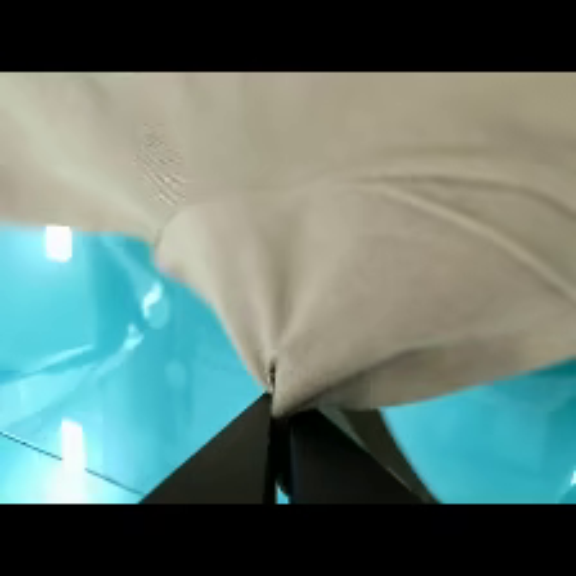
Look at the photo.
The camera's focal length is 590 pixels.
### Depth reading at point [258, 443]?
13.0 cm

### depth of point [114, 402]
40.7 cm

### Point [106, 456] — depth?
42.7 cm

### I need to know which of point [29, 366] and point [410, 459] is farther from the camera.
point [29, 366]

### Find the distance between point [86, 461] and the camera.
44.1 cm

### Find the distance between point [433, 456] and the camera.
28.8 cm

### What's the 3D distance point [433, 456] to point [114, 402]?
21.8 cm

